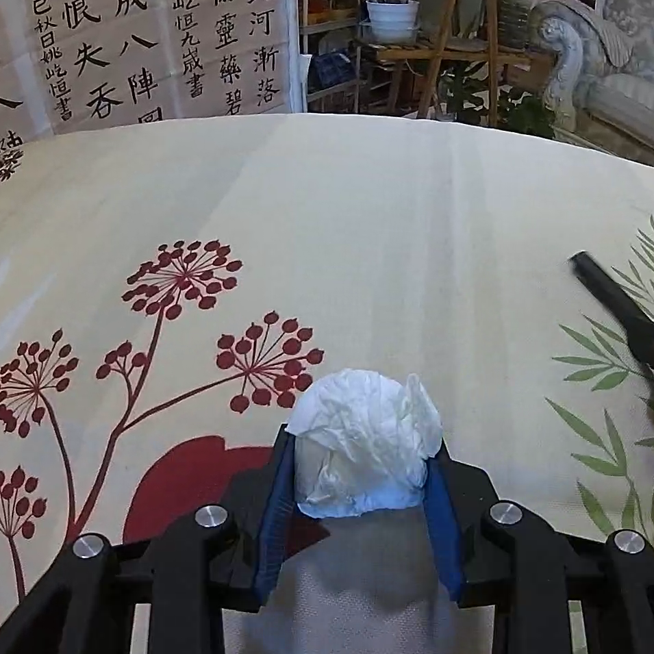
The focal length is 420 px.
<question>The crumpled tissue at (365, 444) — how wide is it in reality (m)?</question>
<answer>0.037</answer>
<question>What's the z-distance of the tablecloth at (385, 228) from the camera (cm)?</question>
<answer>20.3</answer>
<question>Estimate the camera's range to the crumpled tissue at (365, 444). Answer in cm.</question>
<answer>9.7</answer>
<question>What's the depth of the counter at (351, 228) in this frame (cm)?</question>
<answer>20.3</answer>
